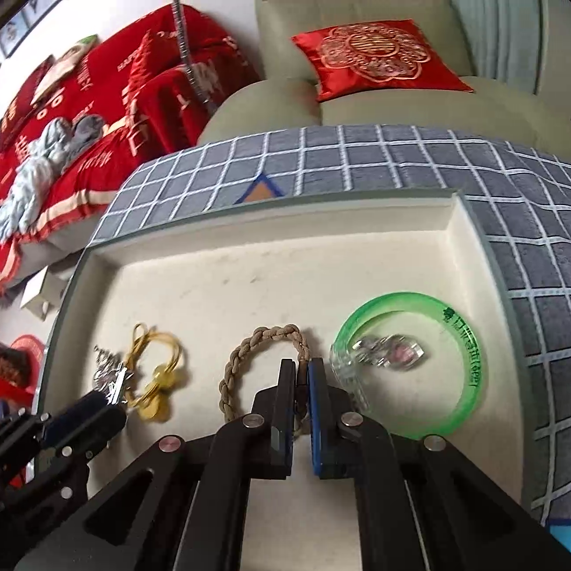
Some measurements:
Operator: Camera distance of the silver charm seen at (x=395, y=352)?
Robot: 12.4 cm
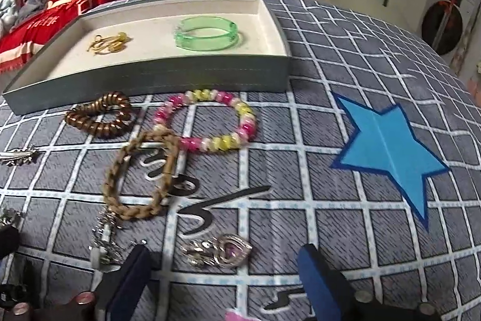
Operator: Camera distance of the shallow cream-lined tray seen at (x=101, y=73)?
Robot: 16.6 cm
